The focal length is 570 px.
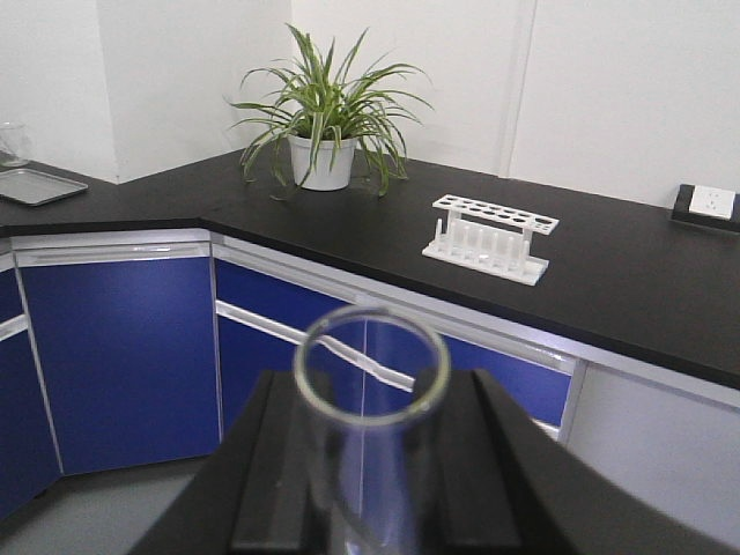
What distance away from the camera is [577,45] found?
1.410m

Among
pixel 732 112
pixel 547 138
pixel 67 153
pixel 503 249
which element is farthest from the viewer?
pixel 547 138

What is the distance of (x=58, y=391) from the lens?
130.3 cm

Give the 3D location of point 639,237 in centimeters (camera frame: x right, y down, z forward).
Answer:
(58.0, -4.7, 123.8)

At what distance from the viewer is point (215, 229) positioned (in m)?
1.189

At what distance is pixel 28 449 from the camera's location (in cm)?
129.5

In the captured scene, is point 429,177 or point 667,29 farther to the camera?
point 429,177

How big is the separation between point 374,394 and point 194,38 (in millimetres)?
1506

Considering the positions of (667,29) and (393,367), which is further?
(667,29)

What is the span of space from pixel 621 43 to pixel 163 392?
137.2 centimetres

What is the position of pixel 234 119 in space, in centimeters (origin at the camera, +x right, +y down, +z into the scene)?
(-38.8, -40.1, 163.9)

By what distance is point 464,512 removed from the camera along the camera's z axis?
80 millimetres

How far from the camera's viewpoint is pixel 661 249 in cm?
118.5

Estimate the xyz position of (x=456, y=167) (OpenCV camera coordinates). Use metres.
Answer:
(0.252, -0.271, 1.672)

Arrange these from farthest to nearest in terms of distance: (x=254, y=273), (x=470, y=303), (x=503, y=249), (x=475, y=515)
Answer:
(x=254, y=273)
(x=503, y=249)
(x=470, y=303)
(x=475, y=515)

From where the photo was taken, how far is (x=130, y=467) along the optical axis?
1.454 meters

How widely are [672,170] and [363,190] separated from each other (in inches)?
29.72

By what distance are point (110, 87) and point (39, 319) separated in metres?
0.526

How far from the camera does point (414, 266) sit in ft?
3.423

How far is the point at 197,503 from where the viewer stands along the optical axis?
0.251ft

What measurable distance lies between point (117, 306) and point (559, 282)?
0.922m

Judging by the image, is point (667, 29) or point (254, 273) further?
point (667, 29)

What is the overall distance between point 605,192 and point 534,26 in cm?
46.1
